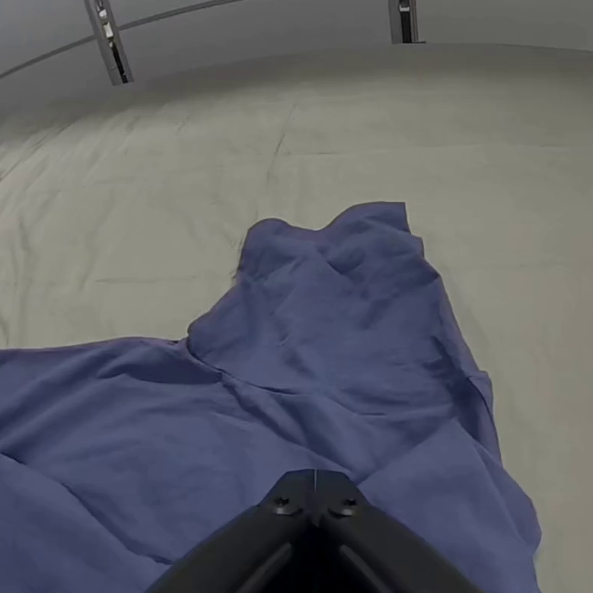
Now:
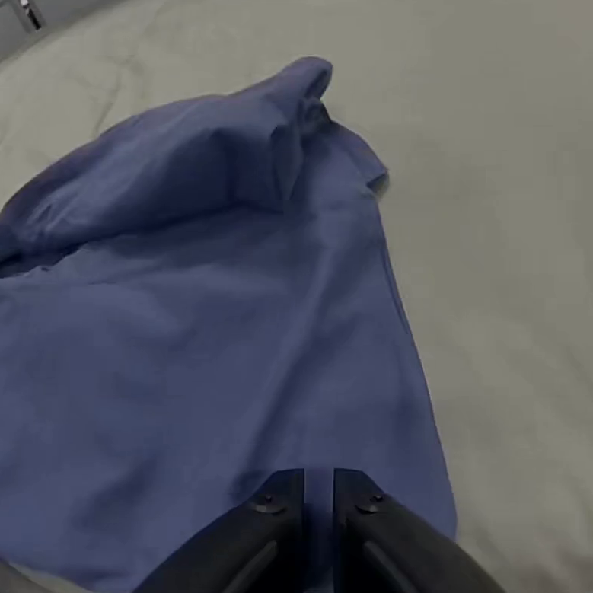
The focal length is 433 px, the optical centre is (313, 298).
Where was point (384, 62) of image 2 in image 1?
[546, 364]
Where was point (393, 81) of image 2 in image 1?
[555, 400]
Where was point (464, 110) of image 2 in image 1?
out of view
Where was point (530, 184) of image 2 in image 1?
out of view
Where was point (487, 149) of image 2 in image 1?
out of view
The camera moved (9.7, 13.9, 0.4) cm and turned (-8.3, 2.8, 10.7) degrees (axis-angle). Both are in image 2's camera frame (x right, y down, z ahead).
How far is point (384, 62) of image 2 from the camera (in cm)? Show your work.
Match in image 1: (546, 364)
Lens distortion: too large to triangulate
Estimated depth ~ 26.7 cm
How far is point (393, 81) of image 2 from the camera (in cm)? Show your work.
Match in image 1: (555, 400)
Lens distortion: too large to triangulate
Estimated depth ~ 25.2 cm
